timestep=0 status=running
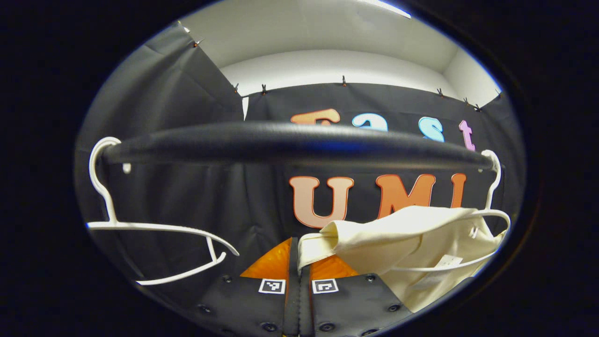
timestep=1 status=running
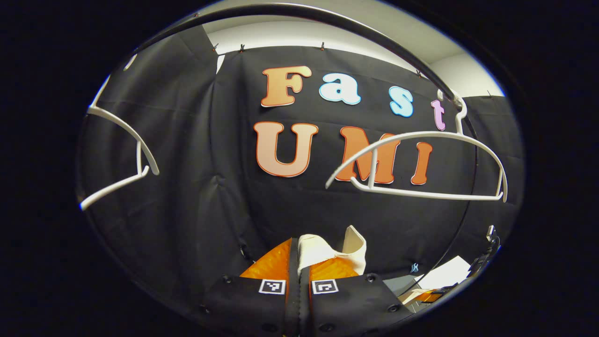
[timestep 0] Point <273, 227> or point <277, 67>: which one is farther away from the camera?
Point <277, 67>.
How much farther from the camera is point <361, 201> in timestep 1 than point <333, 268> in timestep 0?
68.5 cm.
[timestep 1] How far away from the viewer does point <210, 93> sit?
67.6 cm.
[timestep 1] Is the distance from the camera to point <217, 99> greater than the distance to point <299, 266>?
Yes.
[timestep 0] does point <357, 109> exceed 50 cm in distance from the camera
Yes.
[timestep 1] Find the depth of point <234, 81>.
71.3 cm.
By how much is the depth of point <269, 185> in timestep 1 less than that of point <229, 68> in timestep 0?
50.9 cm.
